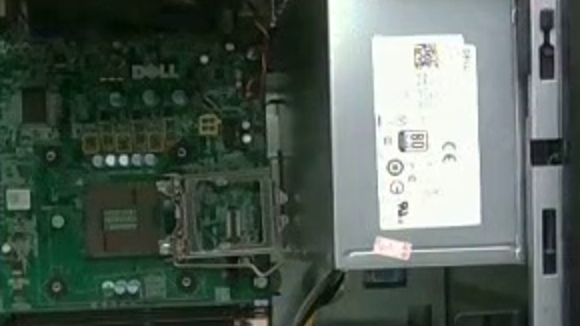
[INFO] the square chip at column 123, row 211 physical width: 4.3 centimeters
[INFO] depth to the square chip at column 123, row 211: 45.4 centimeters
